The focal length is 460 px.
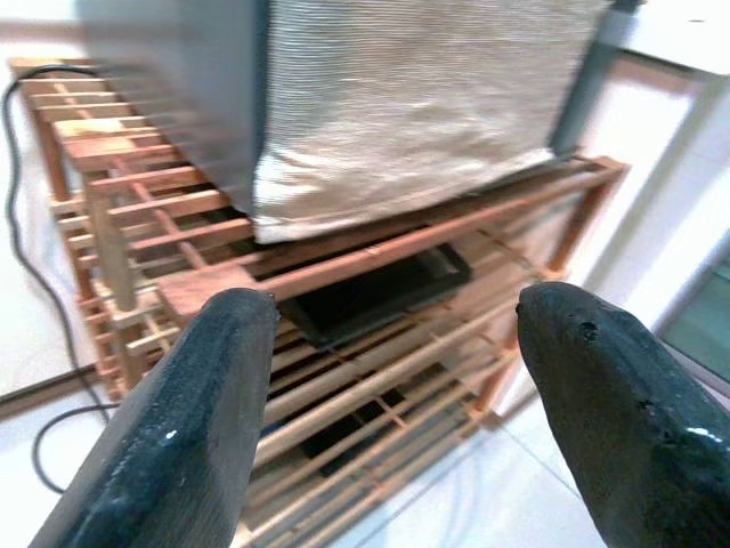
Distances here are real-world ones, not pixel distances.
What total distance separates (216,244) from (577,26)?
353 millimetres

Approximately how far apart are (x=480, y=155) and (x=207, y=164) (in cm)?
23.0

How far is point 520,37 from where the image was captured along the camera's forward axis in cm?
34.4

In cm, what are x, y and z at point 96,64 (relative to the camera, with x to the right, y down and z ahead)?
(-32.4, -24.6, 55.0)

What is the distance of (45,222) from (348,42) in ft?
1.983

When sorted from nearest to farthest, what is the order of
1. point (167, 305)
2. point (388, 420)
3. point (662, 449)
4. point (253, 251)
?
point (662, 449) < point (167, 305) < point (253, 251) < point (388, 420)

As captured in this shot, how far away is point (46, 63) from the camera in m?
0.549

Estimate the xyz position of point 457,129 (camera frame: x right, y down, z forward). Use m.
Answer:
(0.073, -0.107, 0.354)

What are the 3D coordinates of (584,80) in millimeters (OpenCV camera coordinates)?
(227, -192, 467)

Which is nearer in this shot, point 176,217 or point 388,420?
point 176,217

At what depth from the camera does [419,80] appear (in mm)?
301

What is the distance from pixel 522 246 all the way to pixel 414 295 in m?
0.278

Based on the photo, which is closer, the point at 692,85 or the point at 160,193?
the point at 160,193

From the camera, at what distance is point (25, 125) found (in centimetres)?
57.4

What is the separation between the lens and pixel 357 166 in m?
0.303

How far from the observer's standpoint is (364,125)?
11.50 inches

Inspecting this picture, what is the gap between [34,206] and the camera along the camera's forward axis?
0.633 meters

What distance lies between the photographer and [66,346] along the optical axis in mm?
801

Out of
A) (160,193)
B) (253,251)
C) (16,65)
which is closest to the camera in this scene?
(253,251)

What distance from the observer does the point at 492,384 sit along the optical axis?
0.893 metres

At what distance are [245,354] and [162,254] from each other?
277 mm

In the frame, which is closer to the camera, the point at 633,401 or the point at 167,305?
the point at 633,401

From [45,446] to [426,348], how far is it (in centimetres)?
74.6
